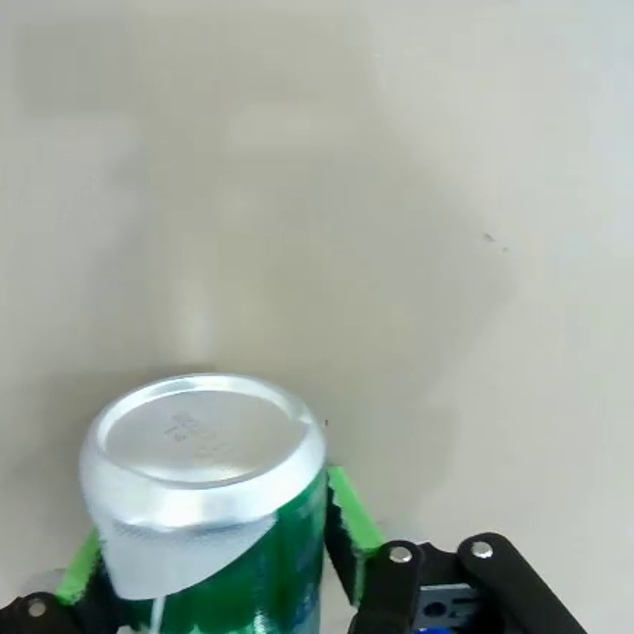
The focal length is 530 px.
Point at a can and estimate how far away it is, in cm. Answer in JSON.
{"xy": [203, 465], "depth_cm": 10.4}
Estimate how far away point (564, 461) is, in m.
0.171
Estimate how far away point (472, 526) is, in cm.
17.6
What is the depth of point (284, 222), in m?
0.121
